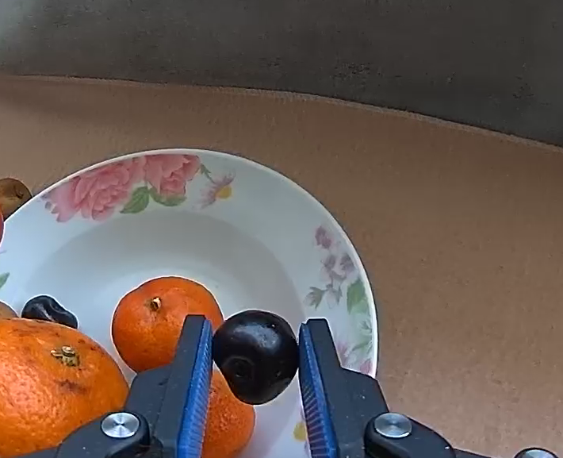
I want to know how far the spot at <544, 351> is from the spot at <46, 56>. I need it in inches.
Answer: approx 12.2 in
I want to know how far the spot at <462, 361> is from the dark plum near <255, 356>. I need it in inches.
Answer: approx 3.8 in
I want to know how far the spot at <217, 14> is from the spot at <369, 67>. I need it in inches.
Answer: approx 3.0 in
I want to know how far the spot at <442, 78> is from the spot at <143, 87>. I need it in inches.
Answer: approx 6.9 in
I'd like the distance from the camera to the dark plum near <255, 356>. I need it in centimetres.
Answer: The camera is 11.4 cm from the dark plum near <255, 356>.
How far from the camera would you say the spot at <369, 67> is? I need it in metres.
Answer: Its depth is about 0.221 m.
